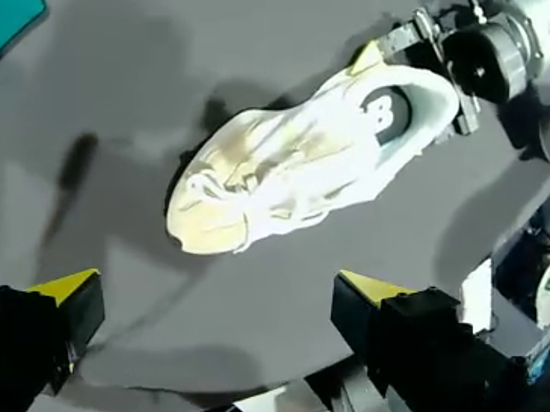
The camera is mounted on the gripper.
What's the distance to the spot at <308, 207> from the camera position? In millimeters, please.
~260 millimeters
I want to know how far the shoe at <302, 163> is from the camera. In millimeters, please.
~251 millimeters
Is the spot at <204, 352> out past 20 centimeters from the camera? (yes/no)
yes
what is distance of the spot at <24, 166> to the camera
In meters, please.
~0.284 meters
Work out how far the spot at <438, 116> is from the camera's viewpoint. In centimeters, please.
~23.7 centimeters
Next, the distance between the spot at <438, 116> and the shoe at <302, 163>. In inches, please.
~4.9 inches
